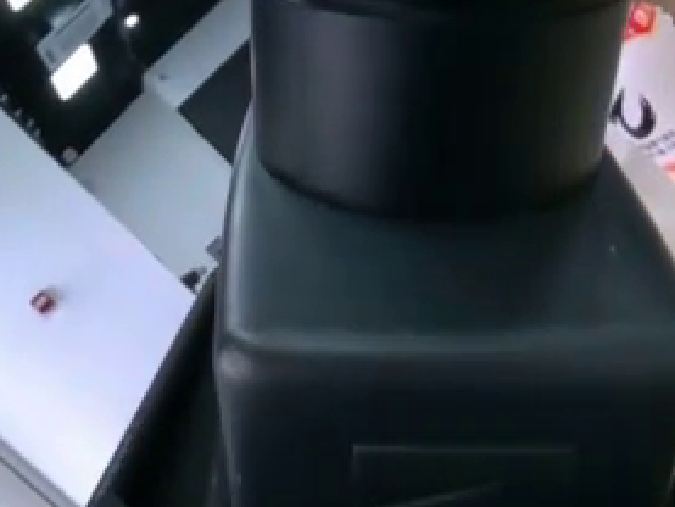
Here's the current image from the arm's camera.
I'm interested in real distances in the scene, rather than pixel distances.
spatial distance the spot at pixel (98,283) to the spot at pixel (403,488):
386.1 cm
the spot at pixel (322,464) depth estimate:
6.1 cm
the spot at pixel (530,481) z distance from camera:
6.2 cm
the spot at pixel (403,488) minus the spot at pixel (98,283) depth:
-368.8 cm
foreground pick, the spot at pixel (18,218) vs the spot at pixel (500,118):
the spot at pixel (500,118)
